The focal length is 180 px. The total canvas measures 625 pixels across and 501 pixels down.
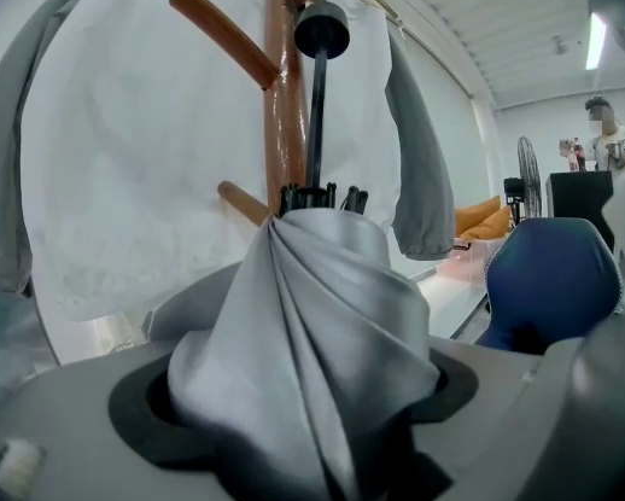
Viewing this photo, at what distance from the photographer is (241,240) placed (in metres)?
0.159

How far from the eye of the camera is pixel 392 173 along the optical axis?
0.191m

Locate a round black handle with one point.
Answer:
(322,29)

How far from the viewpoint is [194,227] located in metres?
0.134

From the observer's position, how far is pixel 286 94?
9.4 cm

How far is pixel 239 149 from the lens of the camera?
15.7 centimetres

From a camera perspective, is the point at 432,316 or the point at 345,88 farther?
the point at 432,316

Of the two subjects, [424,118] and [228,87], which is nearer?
[228,87]

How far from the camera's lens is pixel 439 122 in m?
1.073

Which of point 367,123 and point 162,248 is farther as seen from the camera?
point 367,123

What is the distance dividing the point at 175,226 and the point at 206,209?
35mm

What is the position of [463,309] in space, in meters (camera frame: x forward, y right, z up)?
(1.017, 1.031, -0.410)

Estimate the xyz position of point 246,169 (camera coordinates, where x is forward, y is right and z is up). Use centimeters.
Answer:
(16.8, -6.6, 8.2)

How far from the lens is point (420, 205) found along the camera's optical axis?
0.240 meters

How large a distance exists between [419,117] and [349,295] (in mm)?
291

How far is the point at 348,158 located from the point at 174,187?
0.158 metres

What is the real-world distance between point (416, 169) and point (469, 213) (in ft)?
3.817

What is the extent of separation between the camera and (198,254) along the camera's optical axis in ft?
0.428
